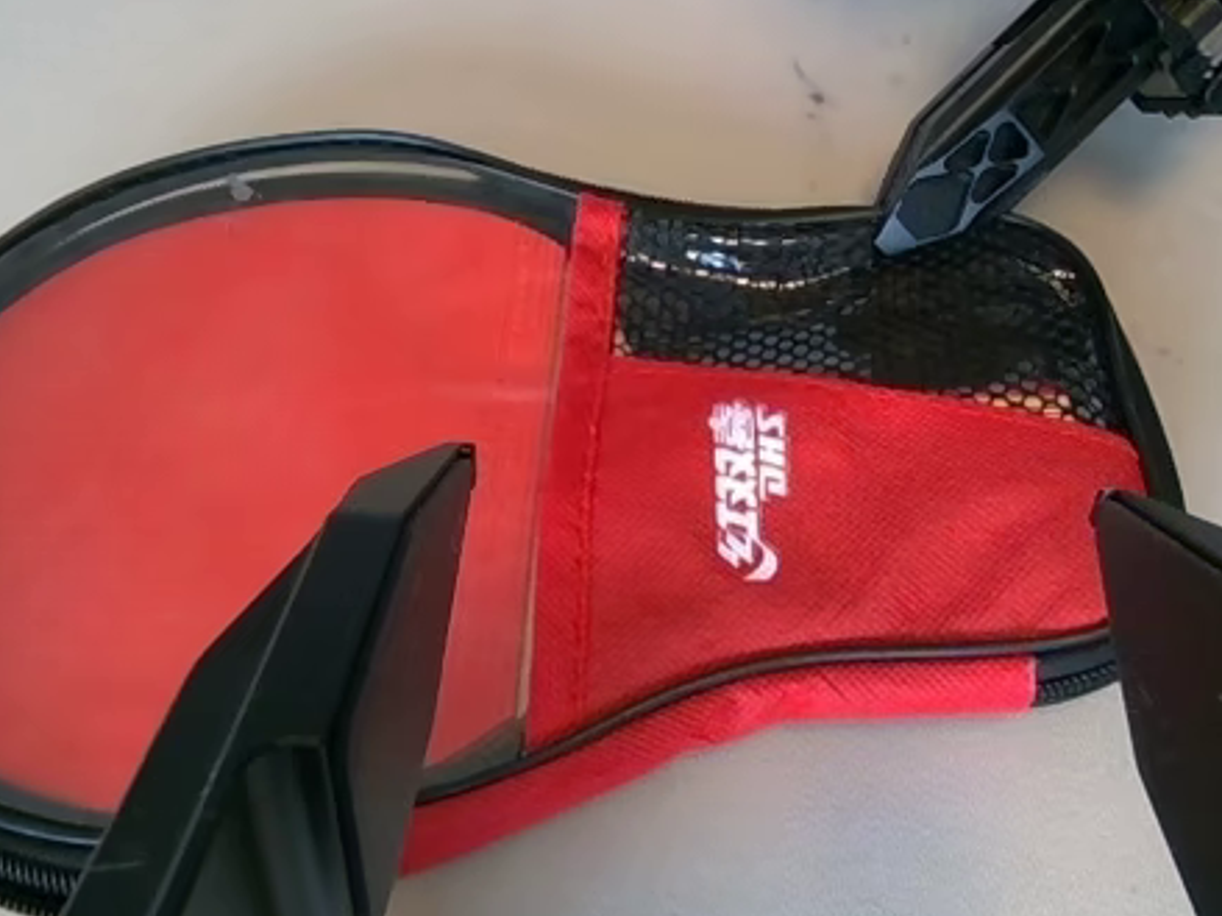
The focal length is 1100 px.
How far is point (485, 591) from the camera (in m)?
0.214
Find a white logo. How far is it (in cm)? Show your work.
Pixel: (752, 438)
Edge pixels: (717, 492), (786, 489)
Size in pixels = √((786 - 717)² + (492 - 489)²) = 69 px
Real size ≈ 1.4 cm
Depth = focal length · real size / size in pixels = 1100 · 1.4 / 69 = 22.3 cm
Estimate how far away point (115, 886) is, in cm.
6.7
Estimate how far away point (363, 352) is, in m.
0.244
